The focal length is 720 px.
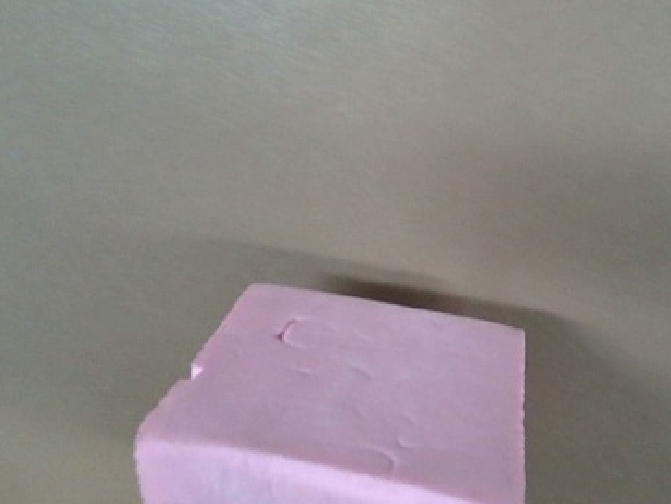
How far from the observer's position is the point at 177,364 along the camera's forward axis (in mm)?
215

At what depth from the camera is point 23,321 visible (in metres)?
0.224

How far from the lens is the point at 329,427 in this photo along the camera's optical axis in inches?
4.65

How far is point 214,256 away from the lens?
205 millimetres

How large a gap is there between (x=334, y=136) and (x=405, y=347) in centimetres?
6.9

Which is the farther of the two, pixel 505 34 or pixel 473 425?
pixel 505 34

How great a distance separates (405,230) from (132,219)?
0.078 m

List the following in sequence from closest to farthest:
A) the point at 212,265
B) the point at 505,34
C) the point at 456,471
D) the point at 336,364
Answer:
the point at 456,471
the point at 336,364
the point at 505,34
the point at 212,265

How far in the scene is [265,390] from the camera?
4.97 inches

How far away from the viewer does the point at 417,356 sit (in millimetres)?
139

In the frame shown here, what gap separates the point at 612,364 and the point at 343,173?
87 mm

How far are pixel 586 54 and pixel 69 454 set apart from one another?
0.633 feet

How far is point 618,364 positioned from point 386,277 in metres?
0.066

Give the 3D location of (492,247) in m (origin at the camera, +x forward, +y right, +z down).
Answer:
(0.186, 0.041, -0.001)

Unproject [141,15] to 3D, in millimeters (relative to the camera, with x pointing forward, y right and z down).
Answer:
(194, -51, -62)

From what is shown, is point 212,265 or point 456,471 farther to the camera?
point 212,265

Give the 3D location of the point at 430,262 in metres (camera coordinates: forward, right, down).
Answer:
(0.190, 0.026, 0.003)

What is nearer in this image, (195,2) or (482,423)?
(482,423)

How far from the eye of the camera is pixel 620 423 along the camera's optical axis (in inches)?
7.39

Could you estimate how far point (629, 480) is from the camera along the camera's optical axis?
0.625ft

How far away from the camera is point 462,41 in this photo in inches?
6.94

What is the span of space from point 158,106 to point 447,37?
80 millimetres

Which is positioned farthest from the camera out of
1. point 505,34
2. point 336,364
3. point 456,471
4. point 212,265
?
point 212,265
